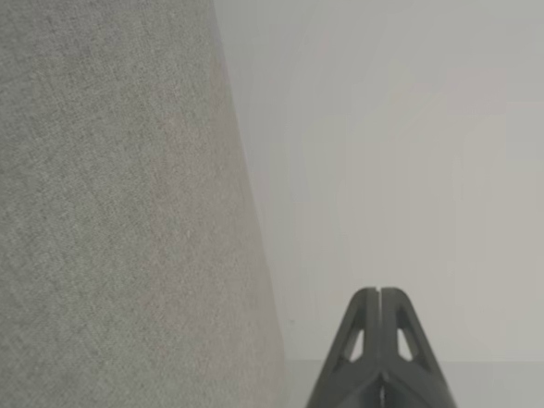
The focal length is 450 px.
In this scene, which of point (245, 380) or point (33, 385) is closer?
point (33, 385)

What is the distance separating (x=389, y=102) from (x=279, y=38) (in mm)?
122

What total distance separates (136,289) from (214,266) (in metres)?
0.11

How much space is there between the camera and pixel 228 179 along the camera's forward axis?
400 mm

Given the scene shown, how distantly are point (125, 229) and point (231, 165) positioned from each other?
0.19 meters

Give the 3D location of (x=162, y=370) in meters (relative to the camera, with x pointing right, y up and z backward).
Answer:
(-0.059, -0.092, -0.260)

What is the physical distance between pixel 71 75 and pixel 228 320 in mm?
214

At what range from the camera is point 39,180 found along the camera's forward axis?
0.627ft

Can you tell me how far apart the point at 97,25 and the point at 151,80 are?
0.05m

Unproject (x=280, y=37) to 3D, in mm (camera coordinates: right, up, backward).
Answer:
(11, 160, -467)

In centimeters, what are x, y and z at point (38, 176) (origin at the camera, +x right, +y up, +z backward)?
(-8.3, 0.9, -19.1)

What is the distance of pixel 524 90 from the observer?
41.0 centimetres

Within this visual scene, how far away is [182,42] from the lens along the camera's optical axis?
1.087 feet

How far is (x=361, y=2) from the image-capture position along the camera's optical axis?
1.406 feet

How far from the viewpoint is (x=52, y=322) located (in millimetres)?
191

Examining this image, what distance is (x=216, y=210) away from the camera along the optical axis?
1.175ft

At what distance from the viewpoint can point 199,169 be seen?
1.105 ft

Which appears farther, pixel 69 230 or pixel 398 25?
pixel 398 25

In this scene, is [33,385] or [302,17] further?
[302,17]

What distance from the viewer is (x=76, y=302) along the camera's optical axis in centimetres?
20.3

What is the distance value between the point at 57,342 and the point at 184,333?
0.10 m
